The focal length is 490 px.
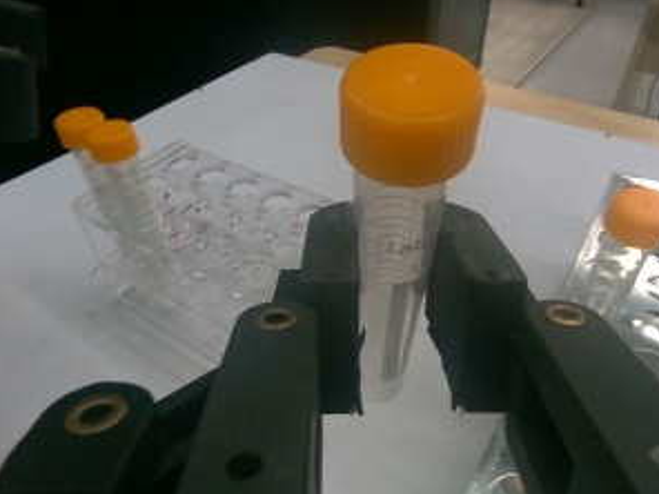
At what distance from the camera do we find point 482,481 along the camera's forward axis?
0.472 ft

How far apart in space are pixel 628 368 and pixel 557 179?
367mm

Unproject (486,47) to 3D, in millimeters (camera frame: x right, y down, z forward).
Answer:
(831, -1054, 2509)

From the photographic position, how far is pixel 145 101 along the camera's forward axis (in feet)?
3.055

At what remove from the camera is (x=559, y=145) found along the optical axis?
425 mm

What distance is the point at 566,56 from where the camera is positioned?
2.401 metres

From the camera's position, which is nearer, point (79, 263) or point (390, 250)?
point (390, 250)

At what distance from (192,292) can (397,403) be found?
120 millimetres

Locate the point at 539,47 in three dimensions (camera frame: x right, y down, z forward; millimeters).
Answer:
(1116, -1057, 2495)

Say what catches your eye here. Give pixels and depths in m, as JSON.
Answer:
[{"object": "orange-capped tube", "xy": [399, 219], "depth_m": 0.075}]

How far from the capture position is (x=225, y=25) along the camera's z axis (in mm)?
1043

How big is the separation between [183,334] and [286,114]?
27.5cm

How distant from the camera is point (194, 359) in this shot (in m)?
0.274

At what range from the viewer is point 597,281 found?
0.586 ft

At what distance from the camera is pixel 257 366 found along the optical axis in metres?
0.062

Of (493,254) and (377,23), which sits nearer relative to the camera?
(493,254)

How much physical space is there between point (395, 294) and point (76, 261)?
310 mm

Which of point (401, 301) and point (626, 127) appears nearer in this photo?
point (401, 301)
